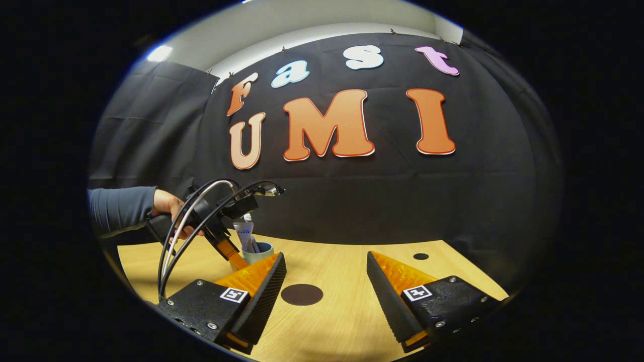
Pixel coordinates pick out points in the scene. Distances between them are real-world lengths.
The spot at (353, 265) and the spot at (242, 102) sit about 102.6 centimetres from each other.
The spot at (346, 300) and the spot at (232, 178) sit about 81.9 centimetres from each other.
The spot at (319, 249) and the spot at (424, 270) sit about 37.0 centimetres from each other.
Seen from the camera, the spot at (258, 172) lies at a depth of 69.6 centimetres.
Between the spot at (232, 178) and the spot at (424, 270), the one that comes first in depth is the spot at (424, 270).
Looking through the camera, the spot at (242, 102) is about 72.2 centimetres away.
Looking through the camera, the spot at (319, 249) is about 54.7 centimetres away.
